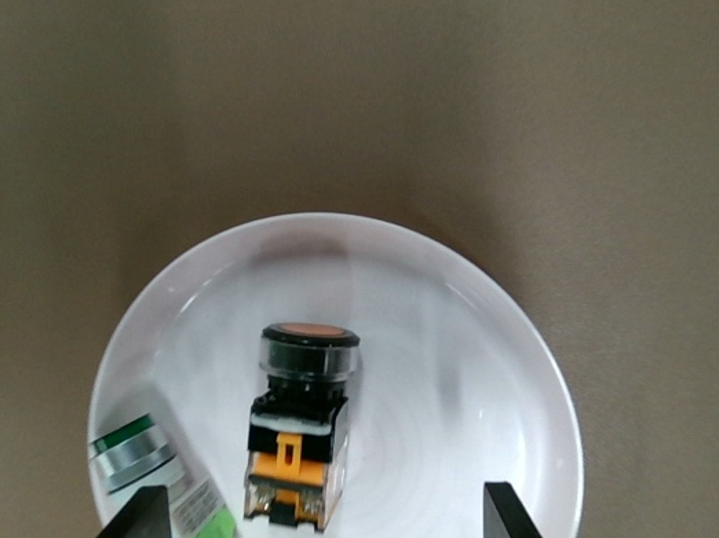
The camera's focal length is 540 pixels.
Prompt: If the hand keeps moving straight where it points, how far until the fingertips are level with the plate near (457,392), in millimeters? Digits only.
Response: 34

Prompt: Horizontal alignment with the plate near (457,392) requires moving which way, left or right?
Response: right

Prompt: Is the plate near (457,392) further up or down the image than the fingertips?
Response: up

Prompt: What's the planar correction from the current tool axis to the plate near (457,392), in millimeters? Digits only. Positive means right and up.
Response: [47, 22]

